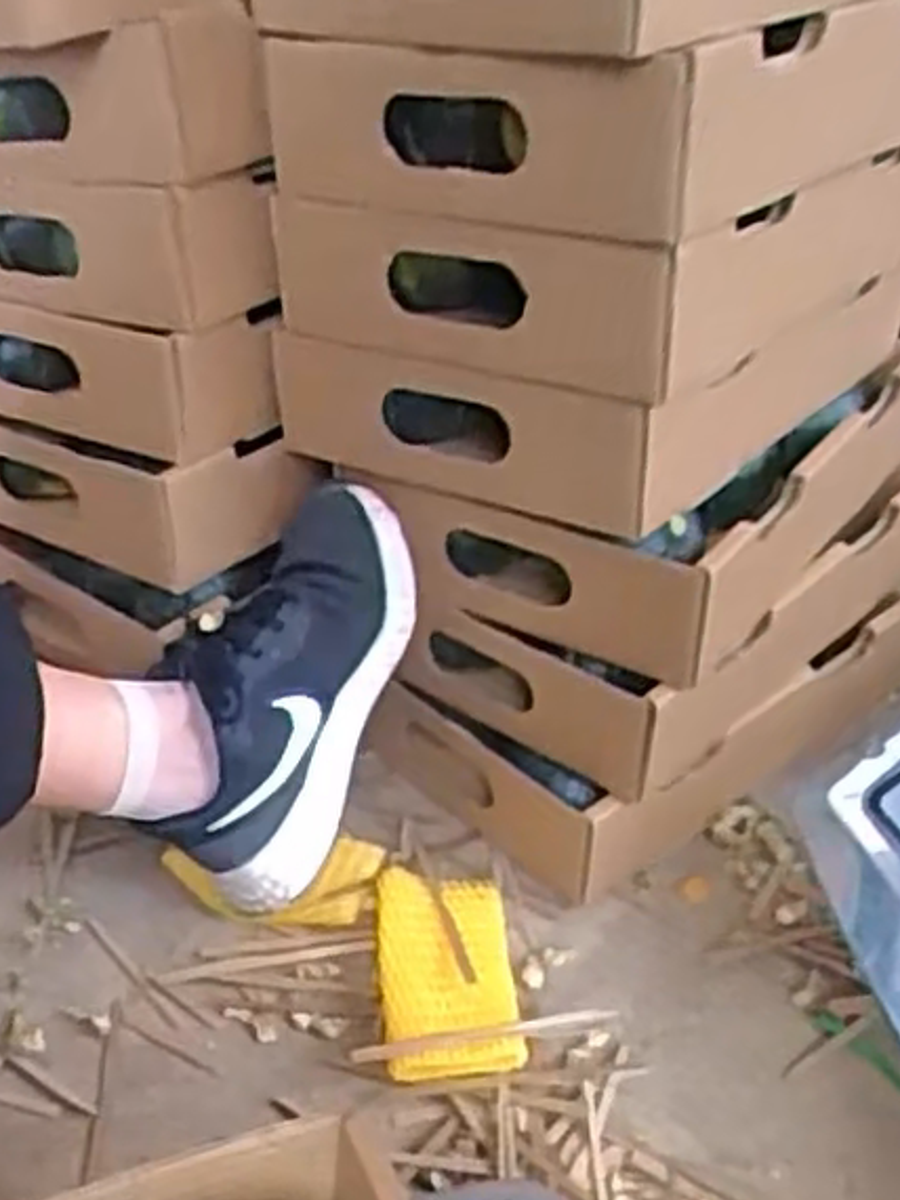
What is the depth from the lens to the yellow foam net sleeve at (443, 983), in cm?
68.1
